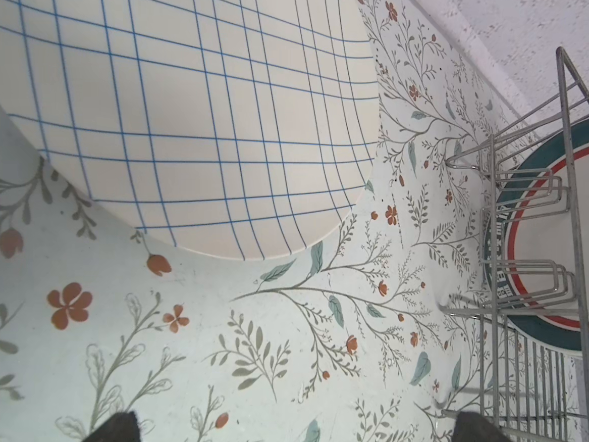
**What depth does the camera see the surface at (313, 395) at in cm? No need to be exact. Just the number.**
20

**From the viewpoint of this shot, is the checked plate at (165, 94) under 12 cm away?**
no

**Depth of the surface at (409, 287) from the viewer in cm? No need to be exact. Just the number.**
29

